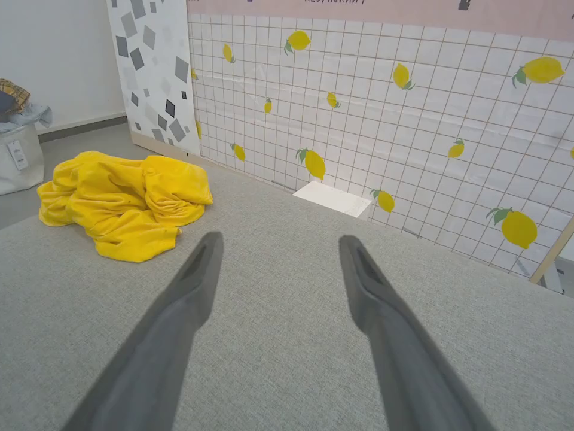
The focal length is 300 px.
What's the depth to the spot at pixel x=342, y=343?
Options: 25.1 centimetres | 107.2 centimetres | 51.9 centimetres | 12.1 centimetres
25.1 centimetres
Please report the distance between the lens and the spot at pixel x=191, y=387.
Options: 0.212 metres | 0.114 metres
0.212 metres
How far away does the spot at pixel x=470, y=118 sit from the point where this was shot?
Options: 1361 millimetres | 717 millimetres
717 millimetres
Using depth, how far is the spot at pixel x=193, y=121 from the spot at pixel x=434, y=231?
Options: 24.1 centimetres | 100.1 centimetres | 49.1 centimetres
100.1 centimetres
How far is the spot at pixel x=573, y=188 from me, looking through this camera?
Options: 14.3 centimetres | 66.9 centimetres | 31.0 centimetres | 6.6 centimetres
66.9 centimetres
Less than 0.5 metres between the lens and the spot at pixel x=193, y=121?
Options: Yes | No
No
